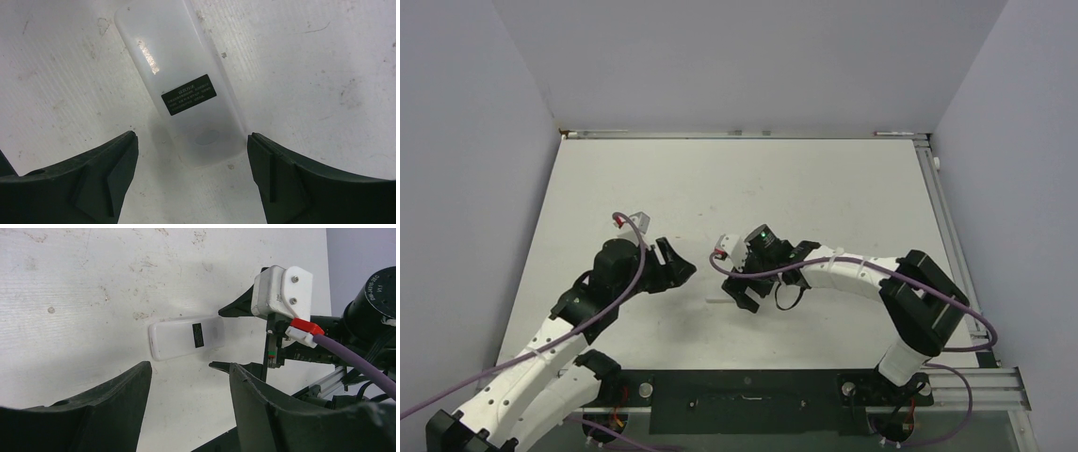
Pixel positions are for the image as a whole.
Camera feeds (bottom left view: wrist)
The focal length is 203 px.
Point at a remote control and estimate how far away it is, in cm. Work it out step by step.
Position in the image: (185, 339)
Endpoints: (183, 317), (190, 354)
Size in pixels = √((190 - 183)² + (354 - 317)²) = 38 px
Actual size ≈ 5.7 cm
Depth = focal length × actual size / size in pixels = 203 × 5.7 / 38 = 30.5 cm
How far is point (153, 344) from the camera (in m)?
0.28
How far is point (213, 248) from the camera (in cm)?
35.7
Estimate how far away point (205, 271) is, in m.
0.35
